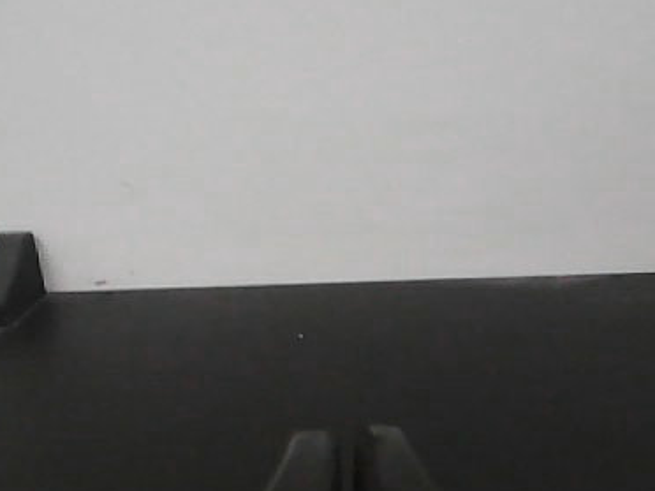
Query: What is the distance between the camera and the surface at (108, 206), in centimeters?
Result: Depth: 86.8 cm.
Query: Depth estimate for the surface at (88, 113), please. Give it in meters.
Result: 0.836 m.
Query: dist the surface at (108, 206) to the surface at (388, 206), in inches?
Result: Close to 10.9 in.
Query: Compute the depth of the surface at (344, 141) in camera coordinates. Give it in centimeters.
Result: 82.4 cm from the camera.
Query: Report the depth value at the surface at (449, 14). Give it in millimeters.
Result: Looks like 775 mm.
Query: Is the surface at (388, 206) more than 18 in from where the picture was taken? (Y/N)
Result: Y
